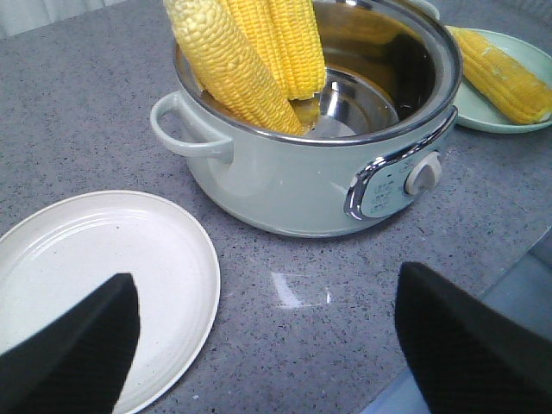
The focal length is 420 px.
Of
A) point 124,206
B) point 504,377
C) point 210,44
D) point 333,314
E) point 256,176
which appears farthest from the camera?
point 124,206

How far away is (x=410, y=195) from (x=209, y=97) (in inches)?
7.07

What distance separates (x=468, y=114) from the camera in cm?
50.1

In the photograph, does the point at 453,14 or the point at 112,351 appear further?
the point at 453,14

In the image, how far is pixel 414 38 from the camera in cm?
39.1

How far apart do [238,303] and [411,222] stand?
18.5 cm

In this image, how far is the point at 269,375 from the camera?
32.2 centimetres

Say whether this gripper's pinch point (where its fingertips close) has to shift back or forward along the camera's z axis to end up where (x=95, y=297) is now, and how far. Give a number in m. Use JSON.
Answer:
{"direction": "back", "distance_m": 0.021}

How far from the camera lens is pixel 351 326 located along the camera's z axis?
0.35 m

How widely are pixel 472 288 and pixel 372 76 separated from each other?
0.23 metres

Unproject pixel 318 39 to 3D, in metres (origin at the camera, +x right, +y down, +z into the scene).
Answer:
(0.050, -0.142, 0.407)

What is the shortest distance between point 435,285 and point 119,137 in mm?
438

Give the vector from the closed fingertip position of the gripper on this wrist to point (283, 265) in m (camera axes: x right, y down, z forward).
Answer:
(0.015, 0.039, 0.261)

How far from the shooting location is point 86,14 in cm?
64.9

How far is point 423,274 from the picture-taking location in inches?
4.25

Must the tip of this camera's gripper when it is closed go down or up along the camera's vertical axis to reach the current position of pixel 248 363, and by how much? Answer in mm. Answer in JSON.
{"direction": "down", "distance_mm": 104}

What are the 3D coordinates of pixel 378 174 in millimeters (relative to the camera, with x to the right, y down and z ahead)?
(81, -10, 308)

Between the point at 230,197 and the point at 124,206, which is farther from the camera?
the point at 124,206

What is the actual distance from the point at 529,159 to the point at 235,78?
0.35m

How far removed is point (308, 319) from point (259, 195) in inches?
4.34

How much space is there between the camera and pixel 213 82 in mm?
311

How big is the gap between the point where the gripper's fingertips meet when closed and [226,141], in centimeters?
19.9

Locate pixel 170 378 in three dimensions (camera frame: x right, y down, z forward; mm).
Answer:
(-67, 133, 298)

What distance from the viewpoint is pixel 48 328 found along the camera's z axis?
3.43 inches

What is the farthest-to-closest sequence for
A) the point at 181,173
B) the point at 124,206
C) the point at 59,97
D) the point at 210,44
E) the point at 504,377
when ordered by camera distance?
the point at 59,97 > the point at 181,173 > the point at 124,206 > the point at 210,44 > the point at 504,377

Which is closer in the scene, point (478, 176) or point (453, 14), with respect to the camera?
point (478, 176)

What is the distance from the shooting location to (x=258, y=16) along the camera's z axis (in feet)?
1.23
